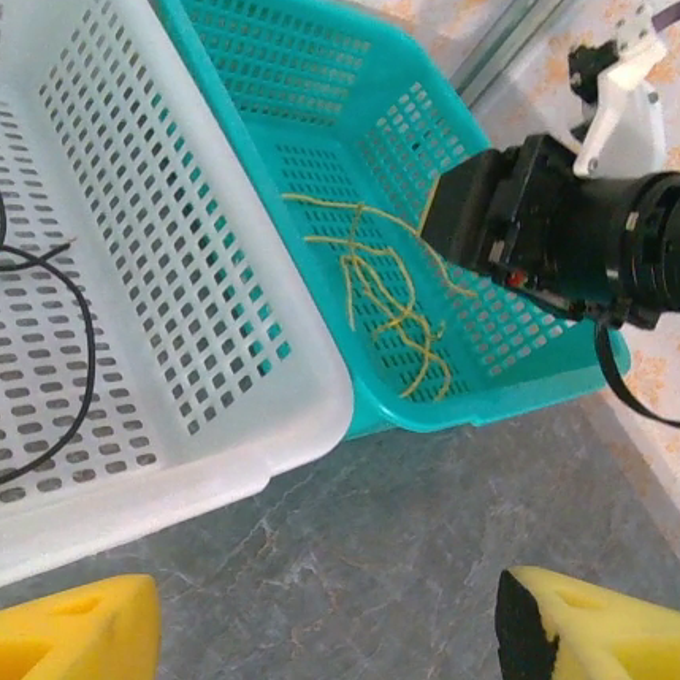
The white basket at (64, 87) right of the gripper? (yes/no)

no

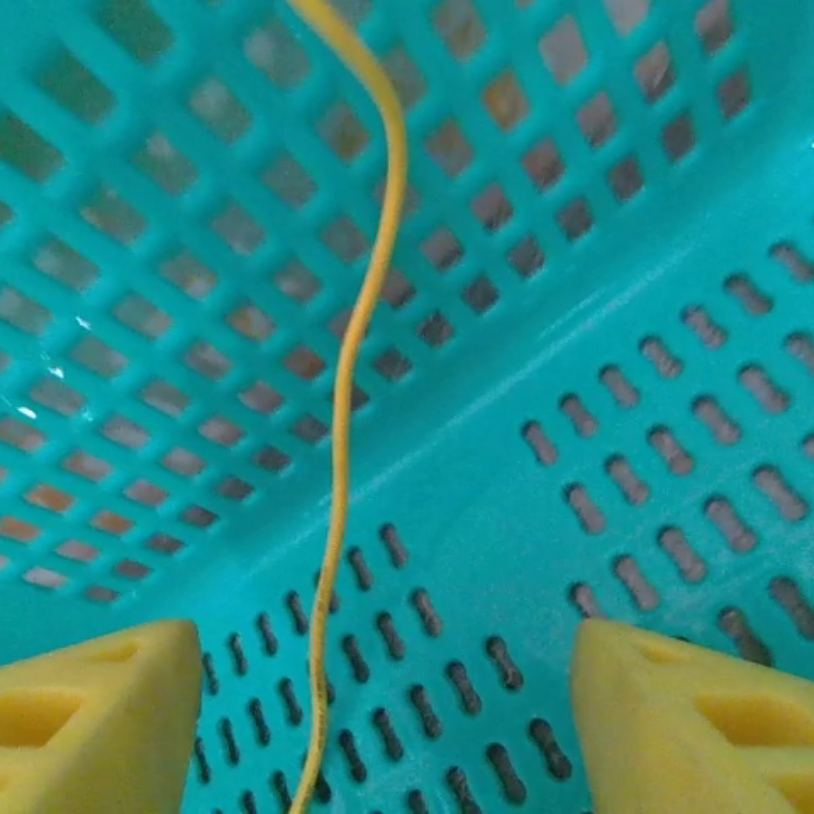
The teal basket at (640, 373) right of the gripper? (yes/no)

yes

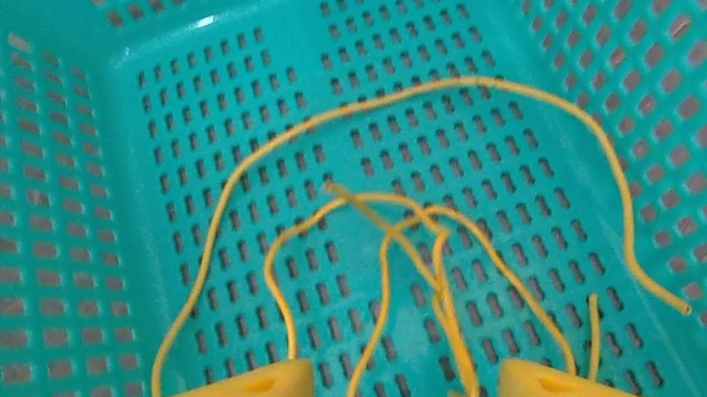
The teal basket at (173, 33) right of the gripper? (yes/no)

no

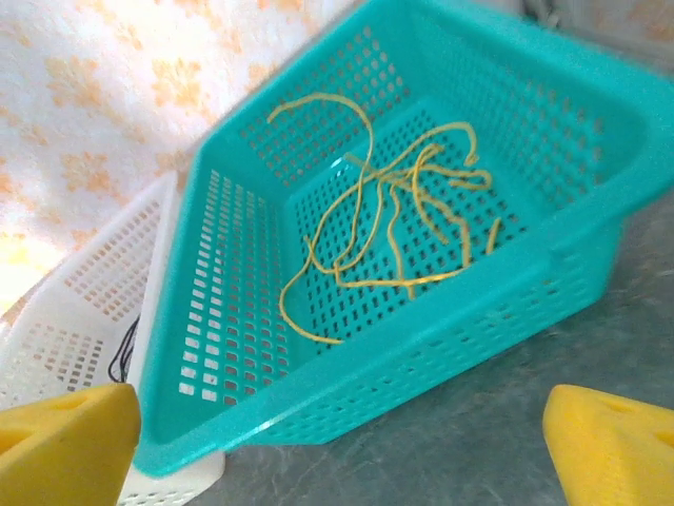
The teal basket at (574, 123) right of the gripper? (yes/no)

yes

